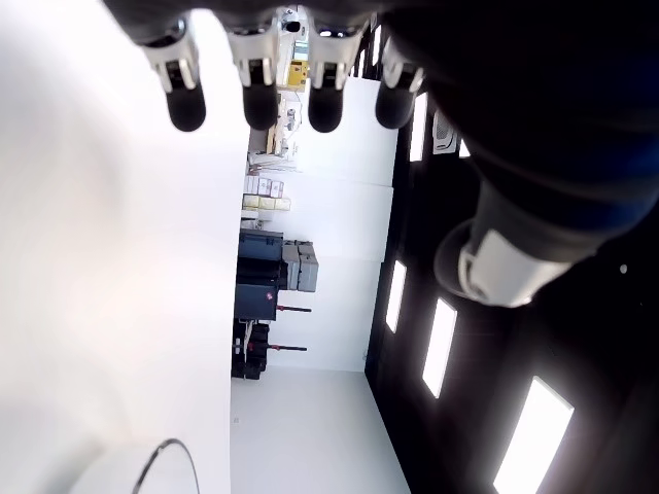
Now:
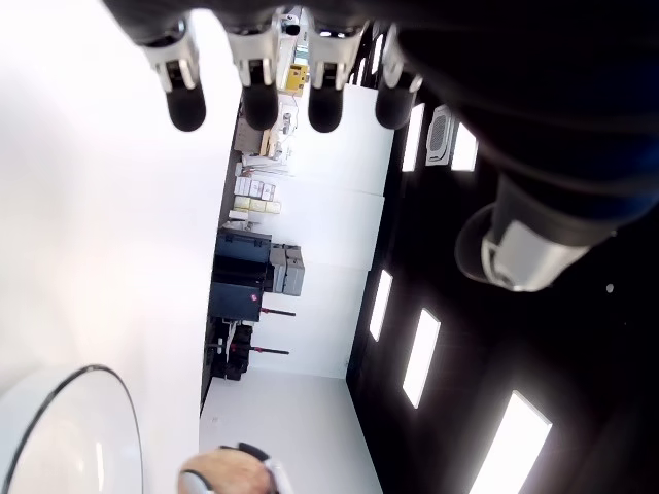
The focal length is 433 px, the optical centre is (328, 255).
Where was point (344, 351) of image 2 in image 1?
[361, 344]
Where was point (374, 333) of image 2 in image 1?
[391, 325]
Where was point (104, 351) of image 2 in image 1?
[148, 398]
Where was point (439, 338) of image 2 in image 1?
[456, 327]
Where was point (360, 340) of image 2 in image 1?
[377, 332]
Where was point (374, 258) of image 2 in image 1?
[386, 250]
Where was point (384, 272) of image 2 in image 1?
[398, 263]
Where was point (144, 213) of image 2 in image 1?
[176, 242]
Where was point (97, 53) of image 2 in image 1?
[119, 75]
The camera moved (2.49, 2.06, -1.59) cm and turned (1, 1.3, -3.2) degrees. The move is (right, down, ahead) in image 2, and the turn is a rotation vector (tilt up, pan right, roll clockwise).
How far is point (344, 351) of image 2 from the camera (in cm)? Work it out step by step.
Same point in image 1: (361, 344)
Lens distortion: small
Corrected for the turn = (361, 344) rotated by (-1, -1.3, 3.2) degrees = (346, 353)
Shift in x = 346 - 344 = 2 px, too small to triangulate
Depth by eye ~ 445.9 cm
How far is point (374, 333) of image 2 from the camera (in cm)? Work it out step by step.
Same point in image 1: (391, 325)
Lens distortion: small
Corrected for the turn = (391, 325) rotated by (-1, -1.3, 3.2) degrees = (377, 336)
Shift in x = 377 - 374 = 3 px, too small to triangulate
Depth by eye ~ 412.3 cm
